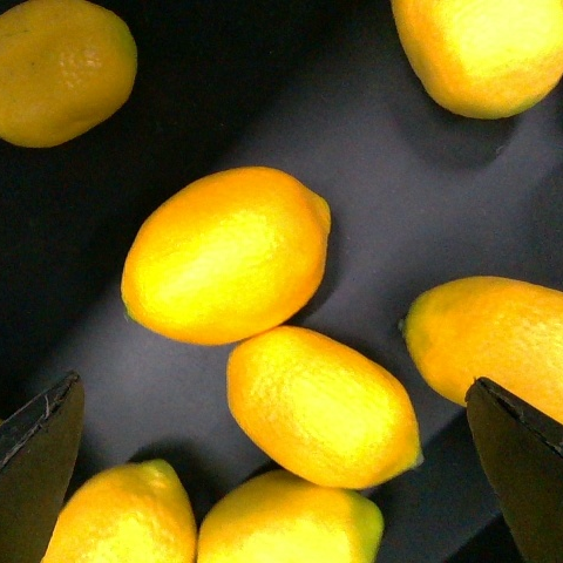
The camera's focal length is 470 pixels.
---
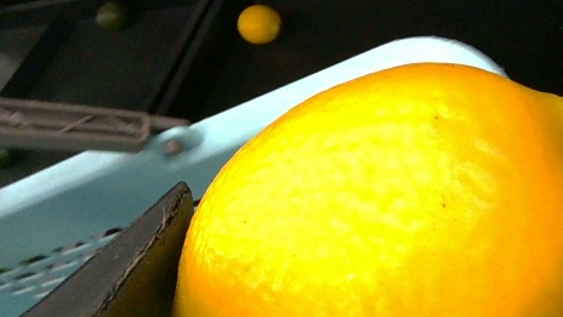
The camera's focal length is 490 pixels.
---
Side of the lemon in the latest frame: right.
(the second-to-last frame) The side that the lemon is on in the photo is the left.
